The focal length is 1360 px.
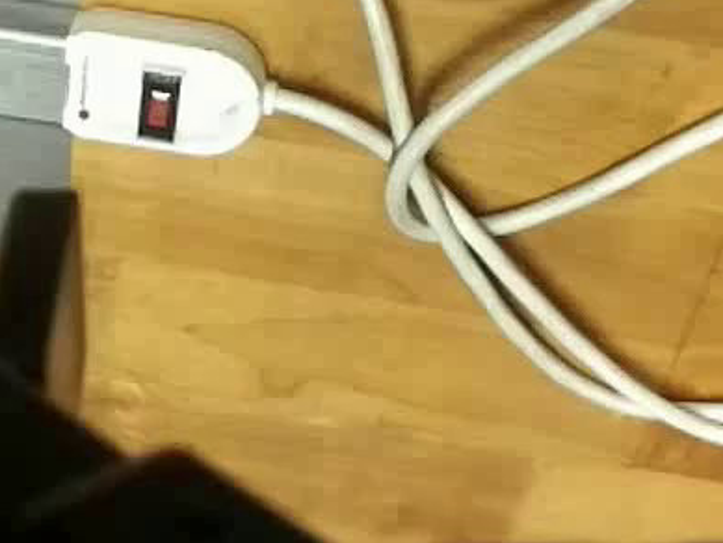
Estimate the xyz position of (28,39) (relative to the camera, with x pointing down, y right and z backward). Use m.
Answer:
(-0.094, -0.136, -0.542)

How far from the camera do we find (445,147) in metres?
0.589

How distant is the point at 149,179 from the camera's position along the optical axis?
2.005 ft

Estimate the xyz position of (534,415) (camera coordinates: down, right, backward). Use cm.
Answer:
(6.9, 8.3, -68.1)

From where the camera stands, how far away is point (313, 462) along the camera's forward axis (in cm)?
70.9

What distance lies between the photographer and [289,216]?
0.619 m

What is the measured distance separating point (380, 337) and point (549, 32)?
7.31 inches

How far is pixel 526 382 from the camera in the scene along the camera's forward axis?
668 millimetres

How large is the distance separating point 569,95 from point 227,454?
0.873 ft

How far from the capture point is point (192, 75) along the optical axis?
0.548 m

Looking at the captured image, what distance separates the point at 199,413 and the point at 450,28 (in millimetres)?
250

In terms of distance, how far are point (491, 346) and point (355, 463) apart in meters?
0.104

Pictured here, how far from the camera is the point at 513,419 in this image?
683mm

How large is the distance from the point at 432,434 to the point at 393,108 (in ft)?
0.659

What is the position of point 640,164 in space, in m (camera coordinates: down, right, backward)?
(-0.045, 0.115, -0.582)

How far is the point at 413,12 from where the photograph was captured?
553mm

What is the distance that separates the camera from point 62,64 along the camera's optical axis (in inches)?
21.56
